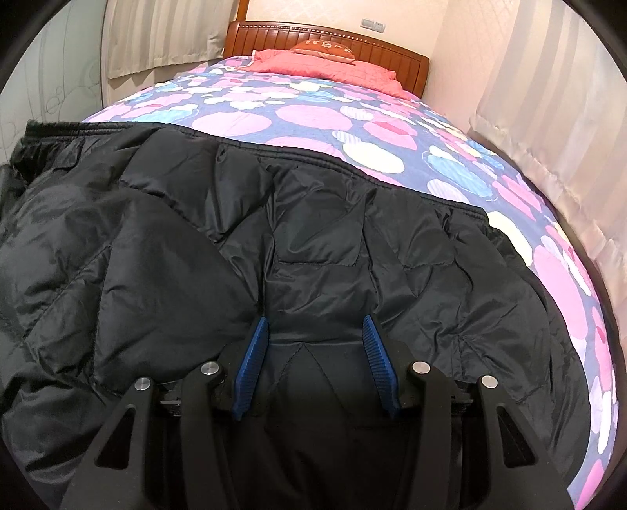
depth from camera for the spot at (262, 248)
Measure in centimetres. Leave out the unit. 13.1
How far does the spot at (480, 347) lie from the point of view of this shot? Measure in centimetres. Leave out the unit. 10.6
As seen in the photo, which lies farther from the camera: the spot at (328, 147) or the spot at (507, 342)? spot at (328, 147)
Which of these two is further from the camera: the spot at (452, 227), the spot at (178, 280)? spot at (452, 227)
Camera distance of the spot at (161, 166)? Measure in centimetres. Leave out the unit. 12.2
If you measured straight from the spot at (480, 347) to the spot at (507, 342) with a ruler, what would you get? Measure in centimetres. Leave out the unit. 2.0
